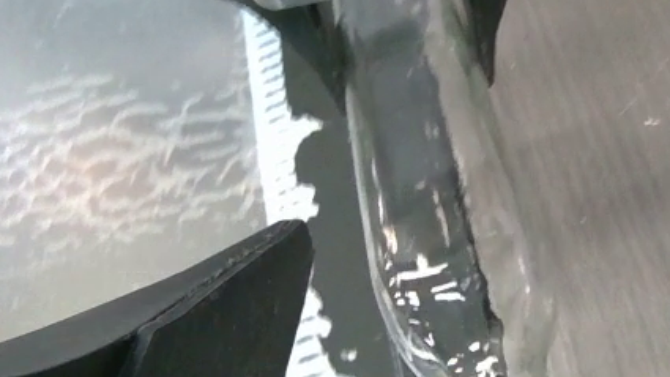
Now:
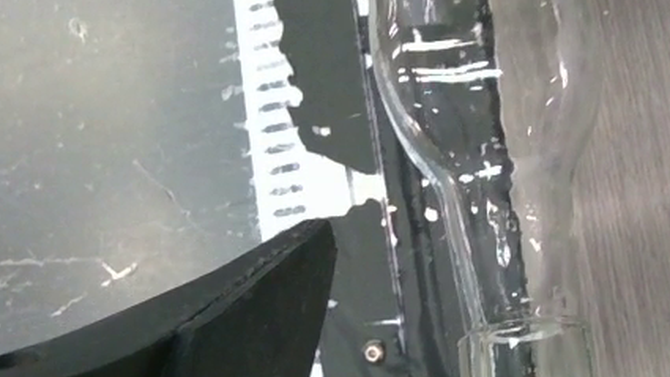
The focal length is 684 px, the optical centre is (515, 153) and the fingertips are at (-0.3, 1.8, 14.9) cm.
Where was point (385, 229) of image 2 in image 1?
out of view
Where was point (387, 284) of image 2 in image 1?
out of view
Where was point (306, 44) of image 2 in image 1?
[332, 280]
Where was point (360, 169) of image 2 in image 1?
out of view
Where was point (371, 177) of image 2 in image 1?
out of view
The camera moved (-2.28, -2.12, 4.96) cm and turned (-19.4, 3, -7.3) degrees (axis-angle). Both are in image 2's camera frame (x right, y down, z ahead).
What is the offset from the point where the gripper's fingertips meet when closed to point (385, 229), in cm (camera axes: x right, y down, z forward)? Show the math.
Match in image 1: out of view, so can't triangulate
Estimated depth ~ 34.0 cm
Right of the camera = (x - centre x) * depth / focal length = (385 - 515) * 34.0 / 684 = -6.5 cm
Down from the camera = (y - centre y) * depth / focal length = (229 - 153) * 34.0 / 684 = 3.8 cm
From the fingertips = (right, down, depth) - fingertips = (-6.5, 3.8, 34.0) - (-0.3, 1.8, 14.9) = (-6.2, 2.0, 19.1) cm
Between the fingers? no
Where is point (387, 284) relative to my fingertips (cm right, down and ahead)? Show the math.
Match in image 1: out of view, so can't triangulate
Estimated depth ~ 33.7 cm
Right of the camera = (x - centre x) * depth / focal length = (387 - 515) * 33.7 / 684 = -6.3 cm
Down from the camera = (y - centre y) * depth / focal length = (284 - 153) * 33.7 / 684 = 6.5 cm
From the fingertips = (right, down, depth) - fingertips = (-6.3, 6.5, 33.7) - (-0.3, 1.8, 14.9) = (-6.0, 4.7, 18.8) cm
Between the fingers? no
